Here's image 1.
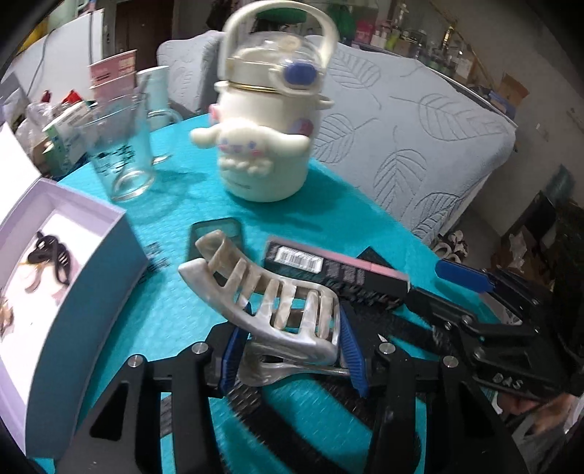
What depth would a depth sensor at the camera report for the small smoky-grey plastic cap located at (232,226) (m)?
0.165 m
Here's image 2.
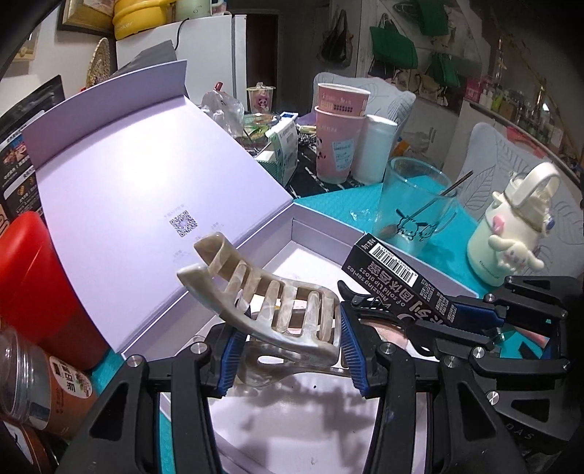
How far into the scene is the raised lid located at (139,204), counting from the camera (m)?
0.158 m
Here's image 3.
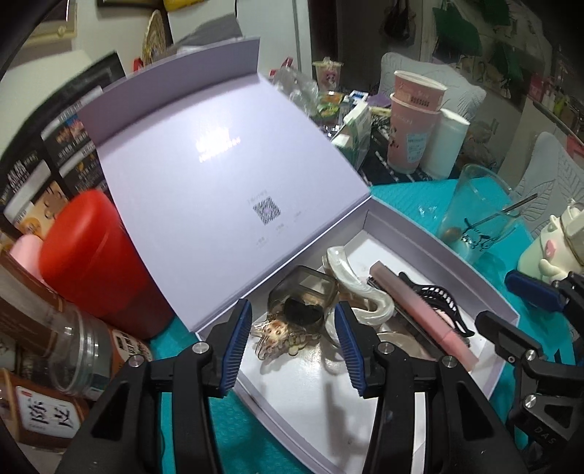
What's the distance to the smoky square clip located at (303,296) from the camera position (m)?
0.177 m
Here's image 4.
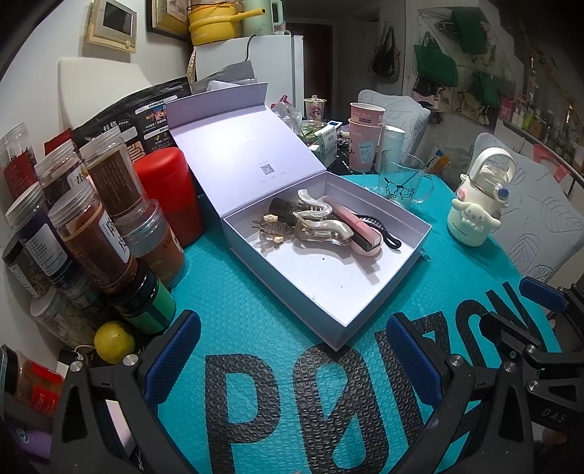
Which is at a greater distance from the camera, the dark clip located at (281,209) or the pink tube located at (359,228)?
the dark clip
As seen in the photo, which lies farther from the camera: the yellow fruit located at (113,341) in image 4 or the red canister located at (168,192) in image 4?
the red canister
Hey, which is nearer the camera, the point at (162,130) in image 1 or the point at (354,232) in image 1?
the point at (354,232) in image 1
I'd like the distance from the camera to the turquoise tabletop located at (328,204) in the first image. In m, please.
0.242 m
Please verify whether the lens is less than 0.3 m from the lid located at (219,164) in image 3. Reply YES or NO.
YES
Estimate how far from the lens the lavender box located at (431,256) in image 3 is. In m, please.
0.205 m
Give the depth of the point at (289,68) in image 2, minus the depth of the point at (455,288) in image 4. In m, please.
2.195 m
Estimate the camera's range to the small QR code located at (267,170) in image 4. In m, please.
0.358 m
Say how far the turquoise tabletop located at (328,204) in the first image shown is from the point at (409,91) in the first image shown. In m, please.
0.273 m
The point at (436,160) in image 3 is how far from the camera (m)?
0.319 m
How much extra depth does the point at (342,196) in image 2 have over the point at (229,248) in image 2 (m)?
0.246 m
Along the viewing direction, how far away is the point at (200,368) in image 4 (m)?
0.211 m
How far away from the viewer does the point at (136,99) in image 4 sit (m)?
0.260 m
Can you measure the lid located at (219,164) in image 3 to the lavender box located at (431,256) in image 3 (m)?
0.230 m
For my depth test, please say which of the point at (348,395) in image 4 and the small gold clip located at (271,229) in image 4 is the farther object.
the small gold clip located at (271,229) in image 4
